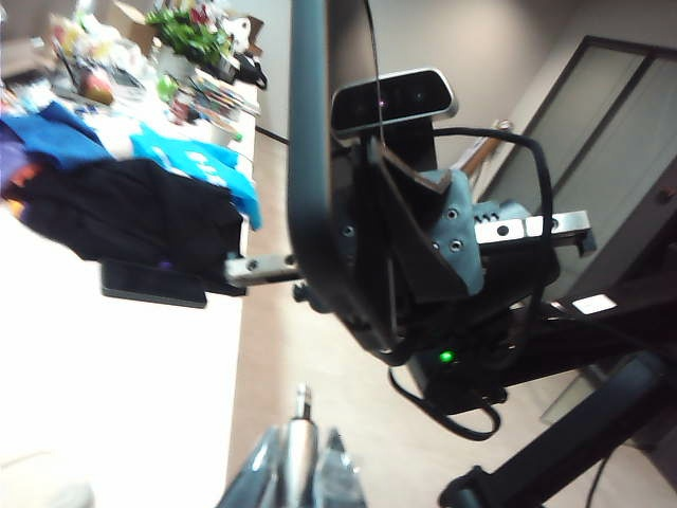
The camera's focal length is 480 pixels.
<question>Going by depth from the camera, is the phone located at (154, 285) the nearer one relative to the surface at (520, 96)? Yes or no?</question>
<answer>yes</answer>
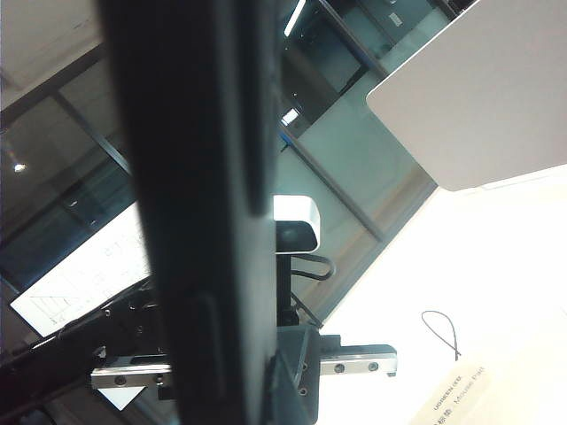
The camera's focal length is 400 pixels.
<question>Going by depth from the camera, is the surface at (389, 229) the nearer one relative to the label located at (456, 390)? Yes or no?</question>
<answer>no</answer>
